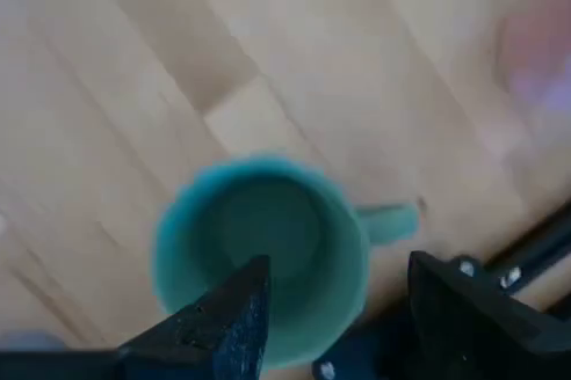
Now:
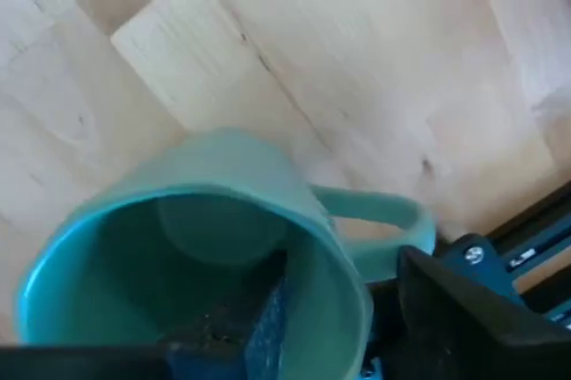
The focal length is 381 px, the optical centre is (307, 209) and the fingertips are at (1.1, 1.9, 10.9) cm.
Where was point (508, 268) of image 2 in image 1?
[501, 287]
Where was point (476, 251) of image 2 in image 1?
[467, 265]
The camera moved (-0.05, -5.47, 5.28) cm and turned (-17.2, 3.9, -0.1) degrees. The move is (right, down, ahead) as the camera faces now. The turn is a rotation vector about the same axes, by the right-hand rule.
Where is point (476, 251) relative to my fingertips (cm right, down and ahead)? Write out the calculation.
Match in image 1: (467, 265)
Lens distortion: small
Corrected for the turn = (467, 265) rotated by (17.2, -3.9, 0.1) degrees = (437, 150)
Shift in y = 150 - 251 = -101 px
Pixels from centre = 150 - 209 = -59 px
Depth = (focal length * move down - pixels from centre * move ahead) / shift = (381 * (-5.47) - (-59) * 5.28) / (-101) = (-2084.07 - (-311.52)) / (-101) = -1772.55 / (-101) = 17.6 cm
Right of the camera = (x - centre x) * depth / focal length = (476 - 307) * 17.6 / 381 = 7.8 cm
Down from the camera = (y - centre y) * depth / focal length = (251 - 209) * 17.6 / 381 = 1.9 cm
From the fingertips = (right, down, depth) - fingertips = (7.8, 1.9, 17.6) - (1.1, 1.9, 10.9) = (6.7, 0.0, 6.7) cm
Would the fingertips close on that exact spot? no
